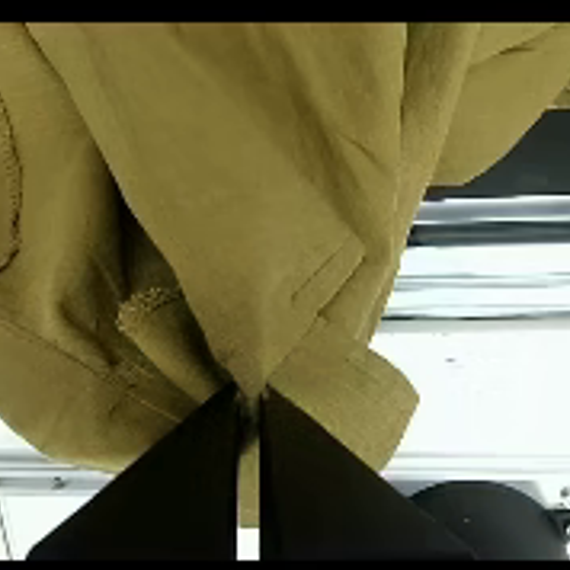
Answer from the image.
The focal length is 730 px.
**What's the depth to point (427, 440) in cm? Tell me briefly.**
Around 39 centimeters.

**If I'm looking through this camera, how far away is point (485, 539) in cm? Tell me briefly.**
Depth: 35 centimeters.

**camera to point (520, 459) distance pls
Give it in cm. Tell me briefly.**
39 centimeters or so.

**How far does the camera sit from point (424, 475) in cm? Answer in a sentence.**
The depth is 39 centimeters.

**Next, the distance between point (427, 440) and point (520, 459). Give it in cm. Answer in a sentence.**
It comes to 5 centimeters.

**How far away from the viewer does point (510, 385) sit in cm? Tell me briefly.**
38 centimeters from the camera.

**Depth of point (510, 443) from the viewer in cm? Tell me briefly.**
Around 38 centimeters.

